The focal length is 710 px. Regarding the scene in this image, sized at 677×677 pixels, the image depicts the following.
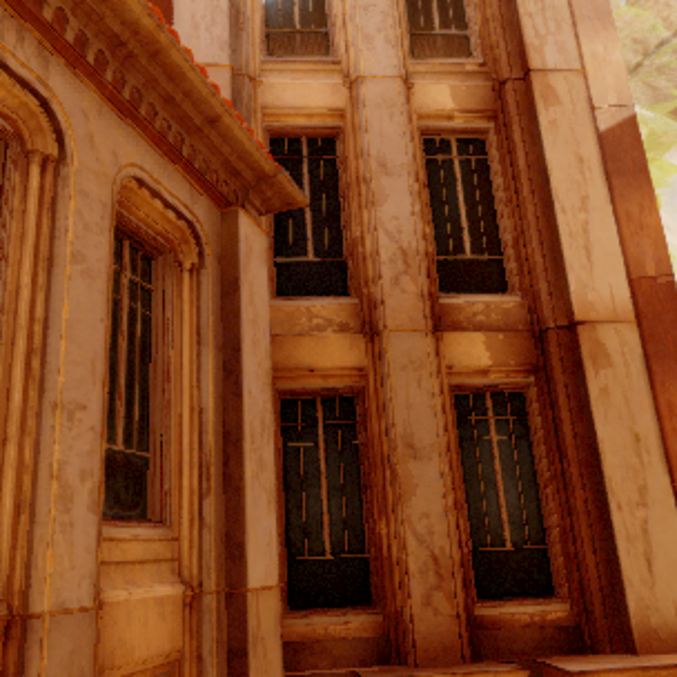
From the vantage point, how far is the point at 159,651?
566 cm

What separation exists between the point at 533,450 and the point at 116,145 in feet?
21.0

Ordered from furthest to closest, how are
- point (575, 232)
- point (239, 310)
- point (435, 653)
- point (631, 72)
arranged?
point (631, 72) > point (575, 232) > point (435, 653) > point (239, 310)

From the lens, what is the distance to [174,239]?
694 centimetres

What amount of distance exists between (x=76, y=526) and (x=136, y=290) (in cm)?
261

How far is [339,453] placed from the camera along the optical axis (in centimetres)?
903

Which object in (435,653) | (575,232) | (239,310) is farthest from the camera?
(575,232)

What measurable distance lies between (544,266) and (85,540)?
705 cm

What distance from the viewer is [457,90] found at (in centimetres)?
1056

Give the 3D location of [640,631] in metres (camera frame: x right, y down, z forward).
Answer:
(3.31, 3.23, 8.27)

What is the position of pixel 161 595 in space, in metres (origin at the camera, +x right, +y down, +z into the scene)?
(-1.45, 2.07, 5.78)

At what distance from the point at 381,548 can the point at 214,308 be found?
3.52 metres

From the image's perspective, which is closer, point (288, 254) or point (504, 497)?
point (504, 497)

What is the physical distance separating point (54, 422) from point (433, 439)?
5204 millimetres

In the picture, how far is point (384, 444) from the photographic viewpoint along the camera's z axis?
8787 millimetres

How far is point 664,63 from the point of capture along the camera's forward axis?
1469 inches

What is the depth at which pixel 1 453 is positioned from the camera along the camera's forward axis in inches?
173

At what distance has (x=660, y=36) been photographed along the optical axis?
37.6 metres

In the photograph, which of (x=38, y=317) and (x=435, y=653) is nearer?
(x=38, y=317)

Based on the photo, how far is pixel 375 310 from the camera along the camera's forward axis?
928cm

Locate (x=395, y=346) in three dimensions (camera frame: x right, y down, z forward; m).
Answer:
(0.68, 0.08, 9.07)

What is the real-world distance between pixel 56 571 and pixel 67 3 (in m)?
4.02

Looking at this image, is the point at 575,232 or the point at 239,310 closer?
the point at 239,310
